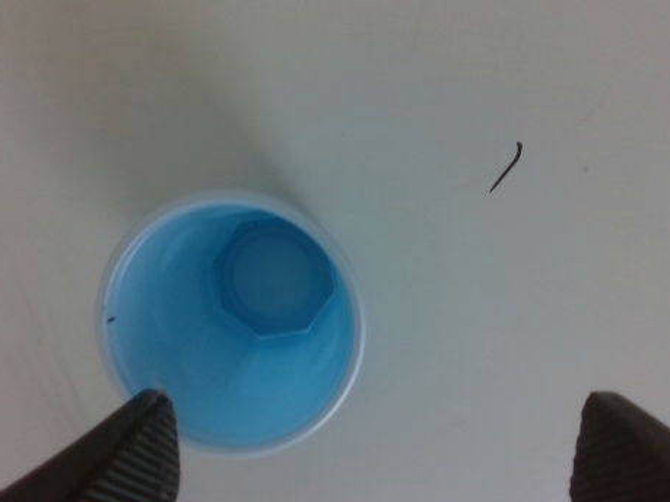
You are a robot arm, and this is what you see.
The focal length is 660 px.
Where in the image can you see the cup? (232, 324)
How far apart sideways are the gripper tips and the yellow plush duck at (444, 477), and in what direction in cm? no yellow plush duck visible
